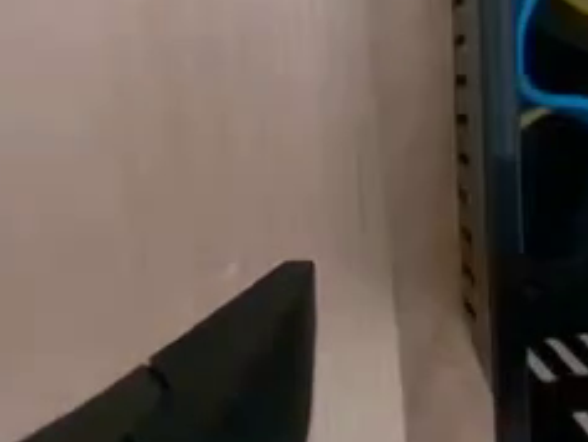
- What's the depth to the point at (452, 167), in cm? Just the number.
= 15.7
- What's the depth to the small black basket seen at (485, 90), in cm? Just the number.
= 9.7
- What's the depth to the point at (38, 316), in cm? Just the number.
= 15.1
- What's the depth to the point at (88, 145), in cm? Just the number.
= 14.7
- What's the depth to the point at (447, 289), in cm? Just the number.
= 16.1
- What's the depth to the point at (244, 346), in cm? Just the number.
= 7.9
